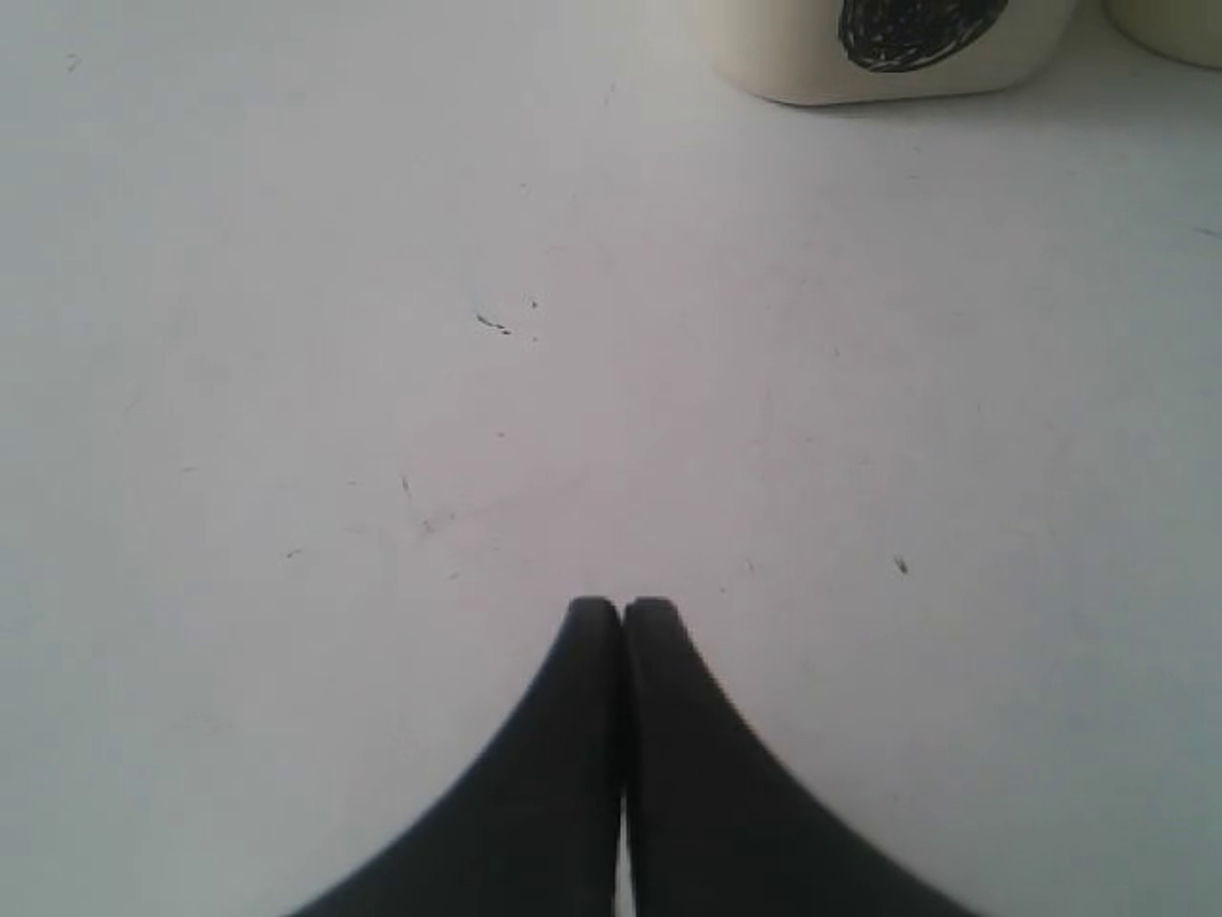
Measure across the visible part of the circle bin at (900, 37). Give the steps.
True span ≈ 14.1 cm
Opposite edges: (709, 52), (1051, 52)
Apparent span = 1051 − 709 = 342 px
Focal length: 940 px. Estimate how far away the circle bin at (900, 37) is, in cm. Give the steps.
Depth = focal length × true span / apparent span = 940 × 14.1 / 342 = 38.8 cm
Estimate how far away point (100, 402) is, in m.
0.290
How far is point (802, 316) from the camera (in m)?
0.316
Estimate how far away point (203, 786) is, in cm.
21.2
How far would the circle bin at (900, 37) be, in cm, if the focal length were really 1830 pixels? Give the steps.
Depth = focal length × true span / apparent span = 1830 × 14.1 / 342 = 75.4 cm
